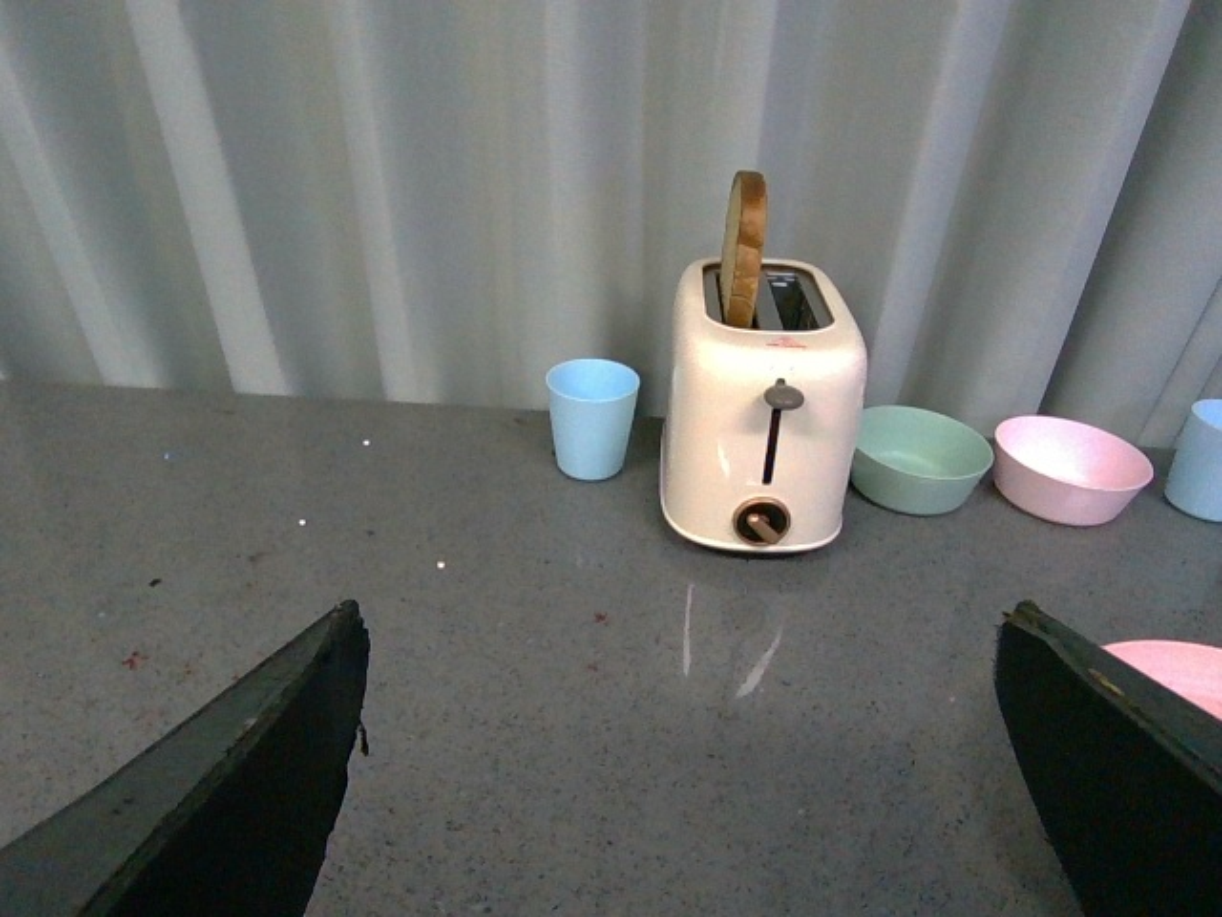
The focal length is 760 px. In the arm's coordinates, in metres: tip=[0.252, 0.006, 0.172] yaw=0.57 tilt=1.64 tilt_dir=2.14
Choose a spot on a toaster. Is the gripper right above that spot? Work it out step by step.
Toaster: pixel (770, 392)
Going straight down, the gripper lands: below the picture
Offset right in the picture ≈ 0.094 m
Offset up in the picture ≈ 0.356 m
Picture right, in the arm's axes = (cos(yaw), sin(yaw)) = (cos(0.57), sin(0.57)) = (0.842, 0.540)
Picture up, in the arm's axes = (-sin(yaw), cos(yaw)) = (-0.540, 0.842)
Move = offset right · picture right + offset up · picture up = 0.094 · (0.842, 0.540) + 0.356 · (-0.540, 0.842) = (-0.113, 0.351) m
Goal = tip + move = (0.252, 0.006) + (-0.113, 0.351) = (0.139, 0.357) m
Length of the move = √((-0.113)² + 0.351²) = 0.369 m
Lined up (within 0.02 m)? 0.369 ≥ 0.02, so no
